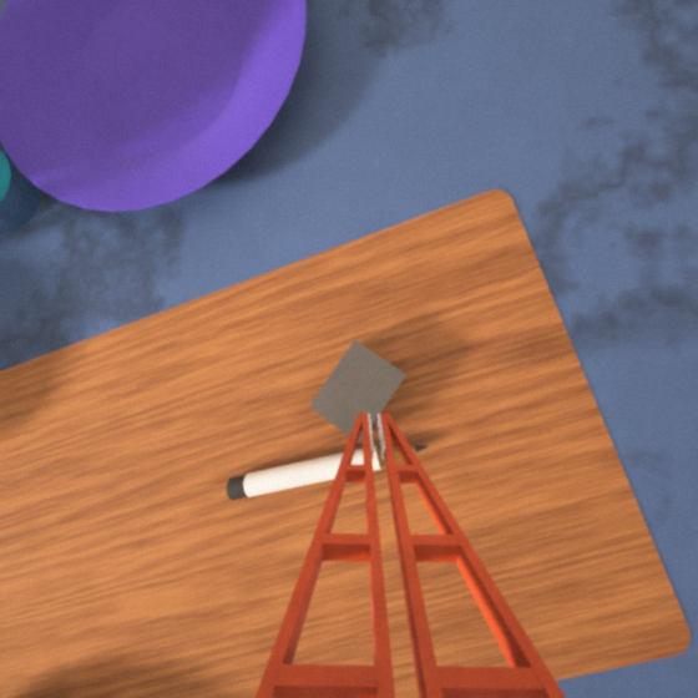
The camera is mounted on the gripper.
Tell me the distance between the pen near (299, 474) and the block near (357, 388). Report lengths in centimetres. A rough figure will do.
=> 5
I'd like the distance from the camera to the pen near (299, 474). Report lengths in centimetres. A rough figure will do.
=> 14
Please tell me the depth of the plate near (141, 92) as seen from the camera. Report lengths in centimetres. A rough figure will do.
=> 17
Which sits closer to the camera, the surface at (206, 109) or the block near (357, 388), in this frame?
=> block near (357, 388)
